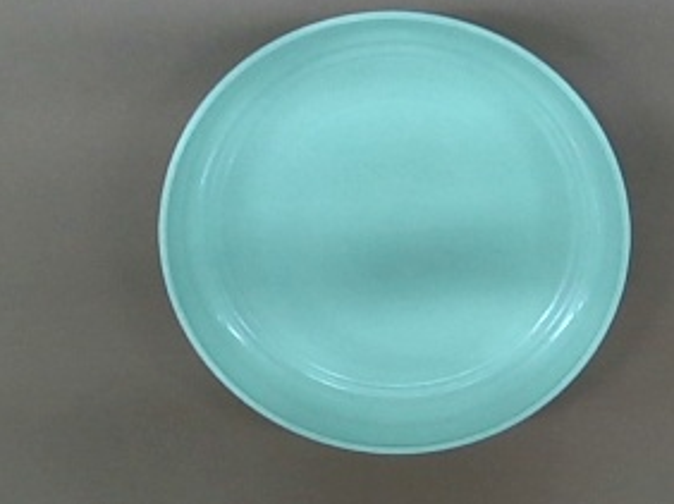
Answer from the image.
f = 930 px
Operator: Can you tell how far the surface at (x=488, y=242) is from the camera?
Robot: ~0.408 meters
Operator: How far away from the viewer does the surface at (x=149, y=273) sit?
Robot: ~0.431 meters
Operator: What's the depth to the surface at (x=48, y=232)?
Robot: ~0.429 meters
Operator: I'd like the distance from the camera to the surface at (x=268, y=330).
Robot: ~0.428 meters
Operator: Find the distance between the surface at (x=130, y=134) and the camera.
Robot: ~0.410 meters
